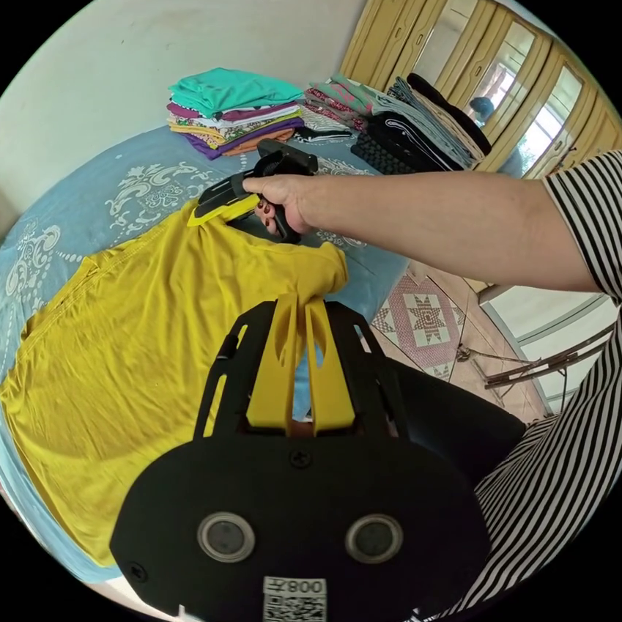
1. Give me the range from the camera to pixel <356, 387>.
7.3 centimetres
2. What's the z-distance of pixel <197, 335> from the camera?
26.7 centimetres
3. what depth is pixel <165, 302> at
26.9 centimetres
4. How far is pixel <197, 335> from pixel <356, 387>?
26.5 centimetres
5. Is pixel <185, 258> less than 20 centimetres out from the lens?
no
